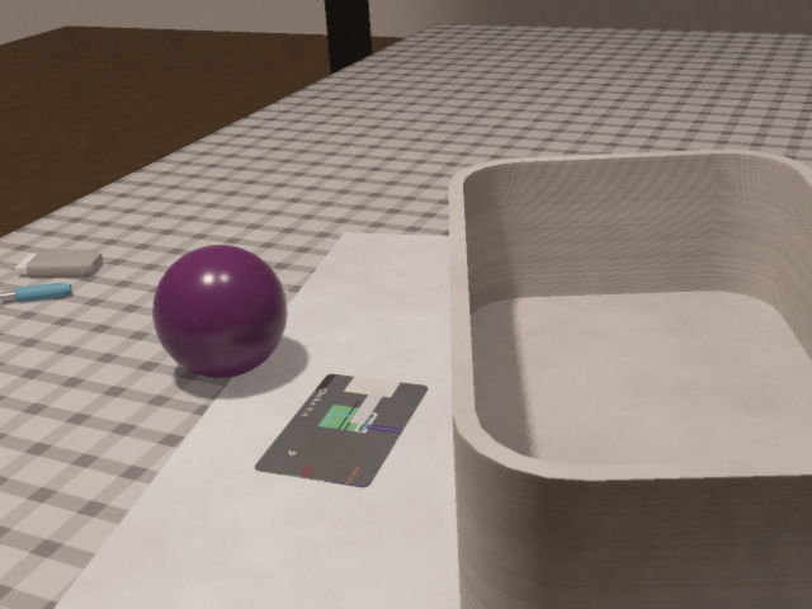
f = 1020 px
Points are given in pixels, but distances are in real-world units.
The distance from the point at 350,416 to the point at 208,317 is 81 millimetres.
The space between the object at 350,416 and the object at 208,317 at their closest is 28 millimetres.
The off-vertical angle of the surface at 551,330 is 90°.
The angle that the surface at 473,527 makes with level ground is 90°.
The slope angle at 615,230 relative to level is 90°.
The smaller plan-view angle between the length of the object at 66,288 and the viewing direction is 81°.
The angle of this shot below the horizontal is 26°.
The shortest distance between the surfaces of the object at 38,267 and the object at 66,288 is 22 millimetres.
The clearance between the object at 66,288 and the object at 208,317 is 121 millimetres.
